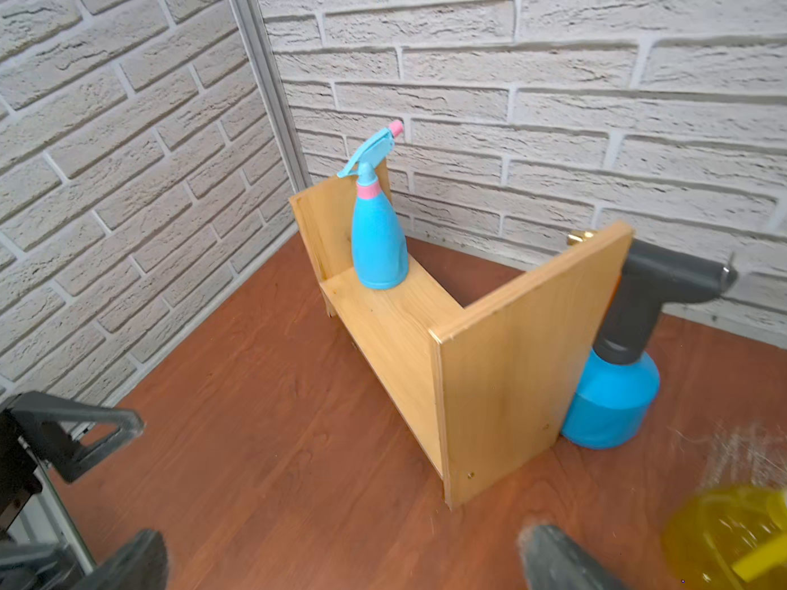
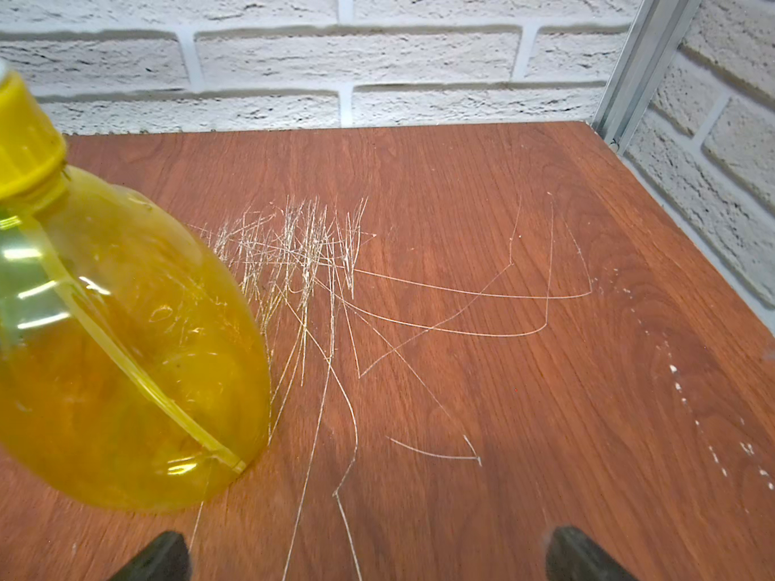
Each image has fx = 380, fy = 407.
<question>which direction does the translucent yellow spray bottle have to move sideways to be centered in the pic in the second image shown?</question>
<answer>Right</answer>
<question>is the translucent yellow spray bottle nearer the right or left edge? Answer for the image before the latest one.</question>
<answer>Right</answer>
